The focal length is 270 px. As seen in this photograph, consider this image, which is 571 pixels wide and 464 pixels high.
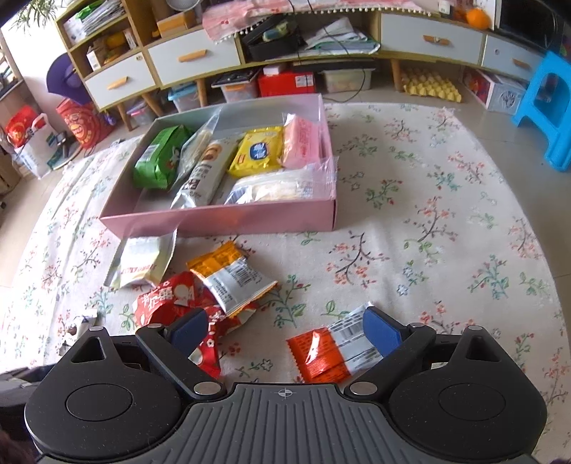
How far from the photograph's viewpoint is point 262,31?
72.1 centimetres

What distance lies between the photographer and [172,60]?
80.8cm

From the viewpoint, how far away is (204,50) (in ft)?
2.582

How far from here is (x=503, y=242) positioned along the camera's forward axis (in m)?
0.208

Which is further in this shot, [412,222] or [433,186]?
[433,186]

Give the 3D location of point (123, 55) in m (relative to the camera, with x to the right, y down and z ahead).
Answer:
(-0.687, -0.807, 0.747)

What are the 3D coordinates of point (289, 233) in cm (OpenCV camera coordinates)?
(0.3, -1.3, 25.4)

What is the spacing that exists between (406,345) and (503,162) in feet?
3.376

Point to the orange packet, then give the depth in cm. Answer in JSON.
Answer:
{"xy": [321, 352], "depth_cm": 18.2}

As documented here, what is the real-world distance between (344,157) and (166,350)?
0.288 m

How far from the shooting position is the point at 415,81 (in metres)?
0.923

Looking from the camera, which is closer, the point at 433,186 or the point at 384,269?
the point at 384,269

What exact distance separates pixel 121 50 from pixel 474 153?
1.381 m

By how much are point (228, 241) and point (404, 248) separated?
0.168 meters

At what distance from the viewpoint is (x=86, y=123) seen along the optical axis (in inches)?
40.69

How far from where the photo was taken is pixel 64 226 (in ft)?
1.051

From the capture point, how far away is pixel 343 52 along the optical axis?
2.532 ft

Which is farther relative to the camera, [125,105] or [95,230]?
[125,105]
